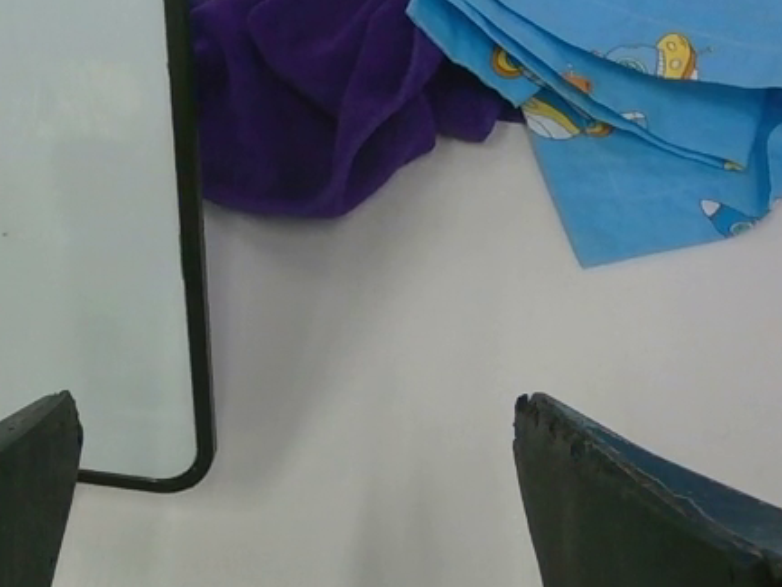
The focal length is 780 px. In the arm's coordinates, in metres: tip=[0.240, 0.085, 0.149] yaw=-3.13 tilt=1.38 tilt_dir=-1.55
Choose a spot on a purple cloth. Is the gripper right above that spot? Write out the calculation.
Purple cloth: at (335, 93)
Spot straight below the gripper: (327, 558)
Gap right in the picture ≈ 0.008 m
Gap up in the picture ≈ 0.189 m
Picture right, in the arm's axes = (cos(yaw), sin(yaw)) = (cos(-3.13), sin(-3.13)) = (-1.000, -0.012)
Picture up, in the arm's axes = (-sin(yaw), cos(yaw)) = (0.012, -1.000)
Move = gap right · picture right + gap up · picture up = 0.008 · (-1.000, -0.012) + 0.189 · (0.012, -1.000) = (-0.006, -0.189) m
Target = tip + move = (0.240, 0.085) + (-0.006, -0.189) = (0.234, -0.104) m
Length of the move = √((-0.006)² + (-0.189)²) = 0.189 m
Lined up (within 0.02 m)? 0.189 ≥ 0.02, so no
